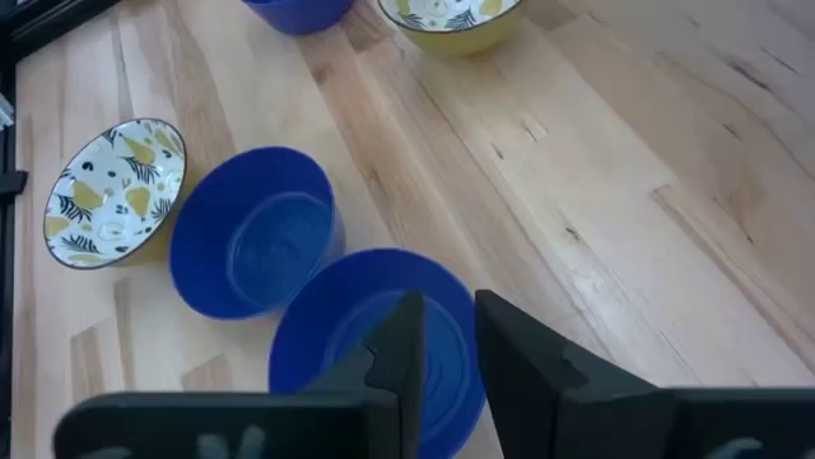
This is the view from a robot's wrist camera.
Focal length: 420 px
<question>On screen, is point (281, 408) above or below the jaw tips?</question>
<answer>Point (281, 408) appears below the jaw tips in the photo.</answer>
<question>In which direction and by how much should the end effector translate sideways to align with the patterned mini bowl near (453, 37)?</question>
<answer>0.7 in right, approximately.</answer>
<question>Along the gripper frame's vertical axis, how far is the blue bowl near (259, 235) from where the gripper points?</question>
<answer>Move 2.2 in down.</answer>
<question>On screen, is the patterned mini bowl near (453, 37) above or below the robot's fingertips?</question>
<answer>The patterned mini bowl near (453, 37) appears above the robot's fingertips in the photo.</answer>
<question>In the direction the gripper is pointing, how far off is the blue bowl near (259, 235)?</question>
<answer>Looks like 7.6 in.</answer>
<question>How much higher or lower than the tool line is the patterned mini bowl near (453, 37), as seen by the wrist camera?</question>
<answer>3.2 in up in the wrist view.</answer>
